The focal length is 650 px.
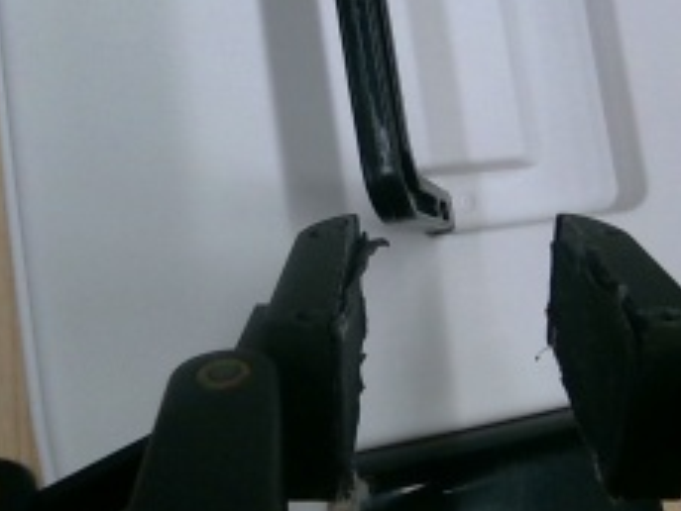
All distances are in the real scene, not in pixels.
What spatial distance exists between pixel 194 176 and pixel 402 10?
0.209 ft

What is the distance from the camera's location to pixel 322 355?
0.240 feet

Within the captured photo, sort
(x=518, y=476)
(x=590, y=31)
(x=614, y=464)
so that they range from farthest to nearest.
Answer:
(x=590, y=31)
(x=518, y=476)
(x=614, y=464)

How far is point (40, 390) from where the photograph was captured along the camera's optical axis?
0.432 ft

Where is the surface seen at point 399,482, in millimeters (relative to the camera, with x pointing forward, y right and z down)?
(129, 12, 45)

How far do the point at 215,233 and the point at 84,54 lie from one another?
4.5 centimetres

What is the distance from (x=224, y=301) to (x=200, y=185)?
2.5 cm

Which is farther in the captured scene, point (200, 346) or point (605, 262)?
point (200, 346)

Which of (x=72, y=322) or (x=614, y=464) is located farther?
(x=72, y=322)

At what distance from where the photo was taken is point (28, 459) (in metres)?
0.265

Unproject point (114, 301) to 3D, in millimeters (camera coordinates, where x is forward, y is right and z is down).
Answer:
(134, -44, 9)

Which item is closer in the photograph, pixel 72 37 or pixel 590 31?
pixel 72 37

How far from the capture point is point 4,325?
0.268 meters

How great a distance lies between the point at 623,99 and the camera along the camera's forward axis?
0.157 m

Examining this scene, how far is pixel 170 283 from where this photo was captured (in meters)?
0.136

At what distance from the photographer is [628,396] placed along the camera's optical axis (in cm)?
7.1

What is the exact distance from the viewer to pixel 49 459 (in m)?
0.132

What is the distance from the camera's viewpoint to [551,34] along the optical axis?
15.8 centimetres

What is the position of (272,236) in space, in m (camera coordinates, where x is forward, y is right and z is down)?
(0.139, -0.014, -0.004)

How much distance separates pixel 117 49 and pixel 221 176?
3.4 cm

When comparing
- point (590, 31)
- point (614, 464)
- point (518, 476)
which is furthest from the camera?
point (590, 31)

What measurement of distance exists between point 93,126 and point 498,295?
93 mm
